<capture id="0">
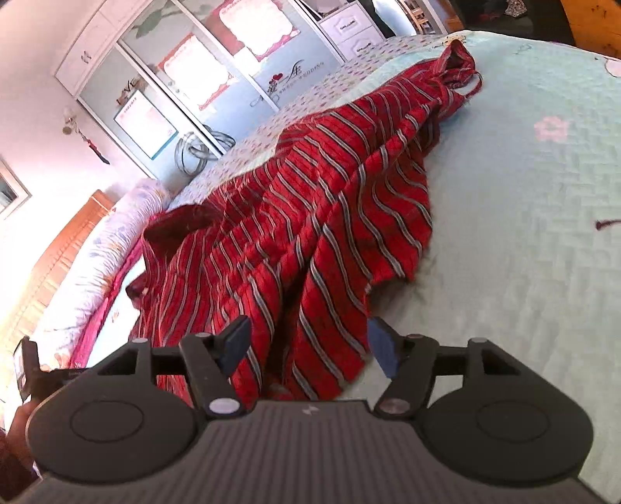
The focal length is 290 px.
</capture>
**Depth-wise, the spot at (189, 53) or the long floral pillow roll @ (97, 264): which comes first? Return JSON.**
{"value": "long floral pillow roll @ (97, 264)"}

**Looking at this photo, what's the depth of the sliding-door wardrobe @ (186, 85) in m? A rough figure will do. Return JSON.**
{"value_m": 1.9}

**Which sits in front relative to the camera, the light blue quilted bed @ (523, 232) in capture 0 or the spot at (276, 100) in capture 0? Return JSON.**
{"value": "light blue quilted bed @ (523, 232) in capture 0"}

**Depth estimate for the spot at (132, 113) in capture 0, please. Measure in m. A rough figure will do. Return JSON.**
{"value_m": 2.0}

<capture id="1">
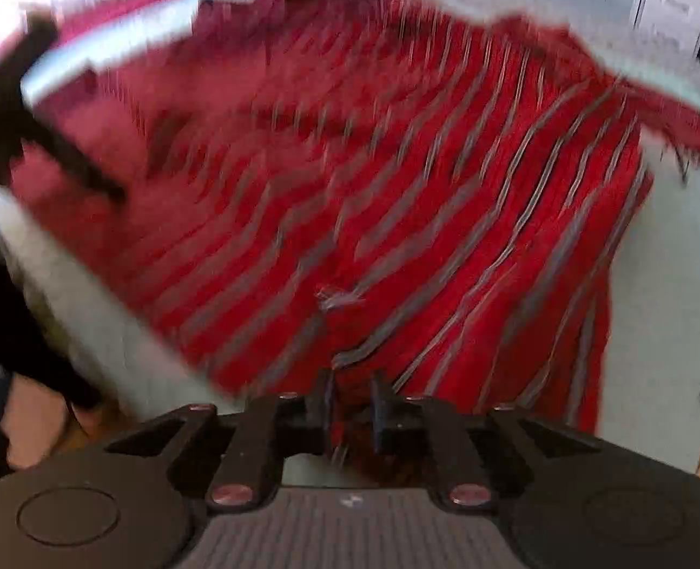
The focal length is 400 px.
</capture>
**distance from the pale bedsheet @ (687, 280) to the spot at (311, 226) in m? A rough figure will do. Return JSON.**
{"value_m": 0.3}

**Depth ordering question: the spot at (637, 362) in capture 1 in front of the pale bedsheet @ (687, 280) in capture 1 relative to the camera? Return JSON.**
{"value": true}

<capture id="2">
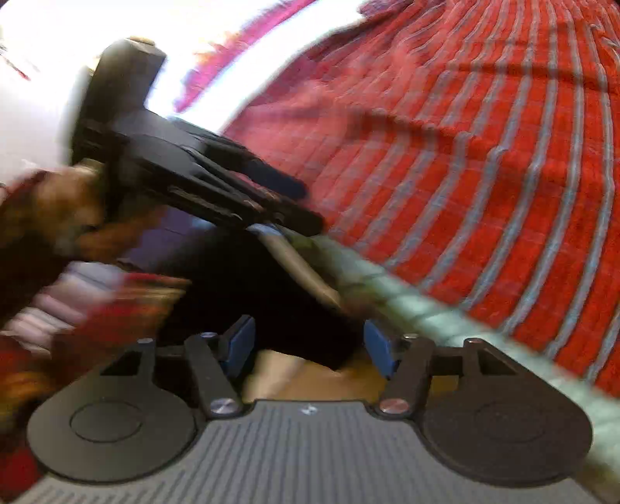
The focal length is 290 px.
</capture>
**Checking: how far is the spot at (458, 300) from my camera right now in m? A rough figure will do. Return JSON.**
{"value_m": 0.2}

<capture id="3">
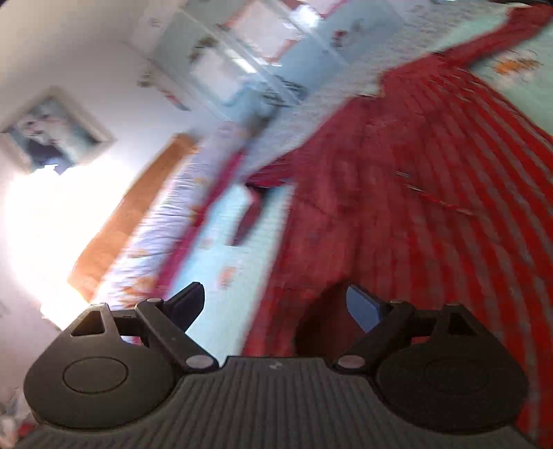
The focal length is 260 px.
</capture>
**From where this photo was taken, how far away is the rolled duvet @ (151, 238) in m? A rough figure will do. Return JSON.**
{"value_m": 1.2}

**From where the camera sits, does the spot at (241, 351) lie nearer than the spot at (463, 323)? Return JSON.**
{"value": false}

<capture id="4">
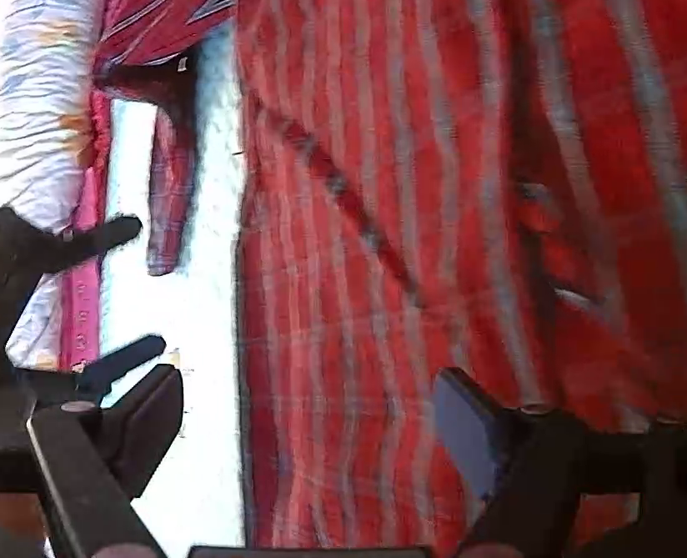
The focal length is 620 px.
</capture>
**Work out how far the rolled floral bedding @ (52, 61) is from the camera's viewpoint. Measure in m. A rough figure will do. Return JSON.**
{"value_m": 1.0}

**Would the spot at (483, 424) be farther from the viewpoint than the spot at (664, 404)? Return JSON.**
{"value": false}

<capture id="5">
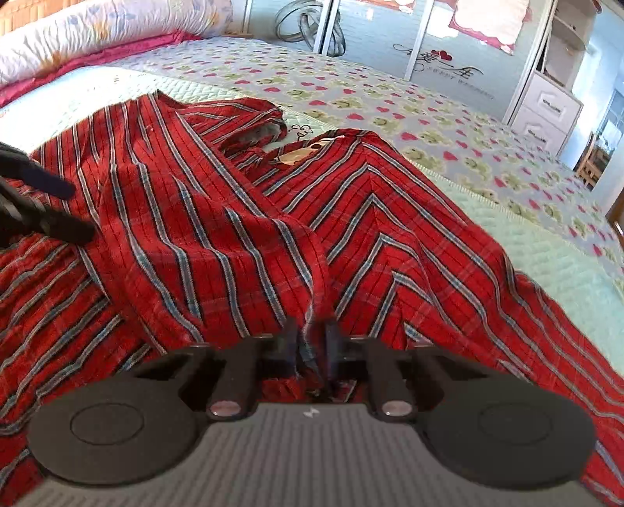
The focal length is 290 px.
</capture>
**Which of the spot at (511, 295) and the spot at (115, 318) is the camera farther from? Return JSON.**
{"value": "spot at (511, 295)"}

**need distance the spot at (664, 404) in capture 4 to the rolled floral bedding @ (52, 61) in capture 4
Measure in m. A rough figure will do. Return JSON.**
{"value_m": 1.2}

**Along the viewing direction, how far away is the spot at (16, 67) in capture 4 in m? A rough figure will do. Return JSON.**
{"value_m": 1.0}

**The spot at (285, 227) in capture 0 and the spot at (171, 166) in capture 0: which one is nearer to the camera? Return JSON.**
{"value": "spot at (285, 227) in capture 0"}

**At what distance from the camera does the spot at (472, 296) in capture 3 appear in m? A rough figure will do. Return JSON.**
{"value_m": 0.2}

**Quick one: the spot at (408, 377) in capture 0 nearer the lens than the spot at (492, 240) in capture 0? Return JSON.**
{"value": true}

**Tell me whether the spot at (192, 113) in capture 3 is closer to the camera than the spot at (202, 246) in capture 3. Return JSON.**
{"value": false}

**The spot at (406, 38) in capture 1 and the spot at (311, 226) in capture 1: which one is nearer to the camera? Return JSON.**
{"value": "spot at (311, 226) in capture 1"}

